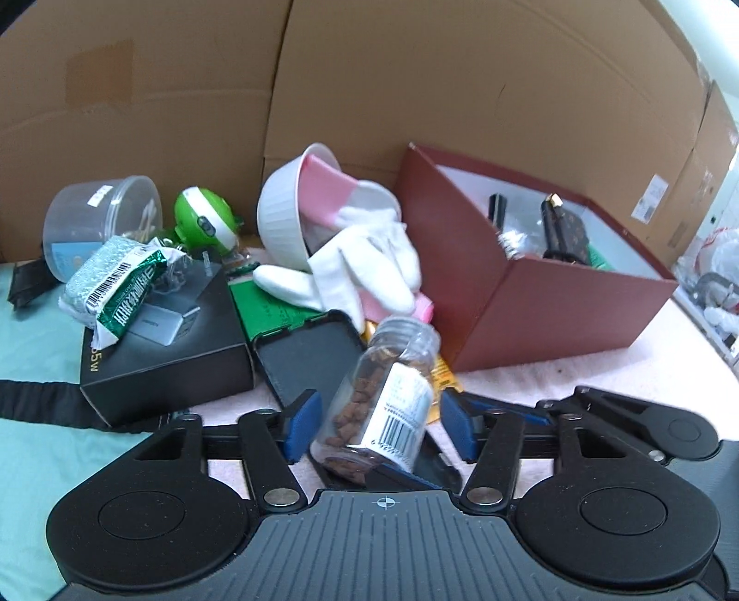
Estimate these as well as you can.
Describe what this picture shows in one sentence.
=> A black gripper with blue-padded fingers is at a clear jar of brown pieces, with assorted items such as white gloves, boxes and packets on a table in front of cardboard.
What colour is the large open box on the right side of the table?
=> The large open box is maroon.
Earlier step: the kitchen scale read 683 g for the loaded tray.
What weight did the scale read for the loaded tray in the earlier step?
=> The scale read 683 g.
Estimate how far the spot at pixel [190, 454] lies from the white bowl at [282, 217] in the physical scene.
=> approx. 7.5 inches
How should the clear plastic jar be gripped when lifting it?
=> Gently around its sides, kept steady.
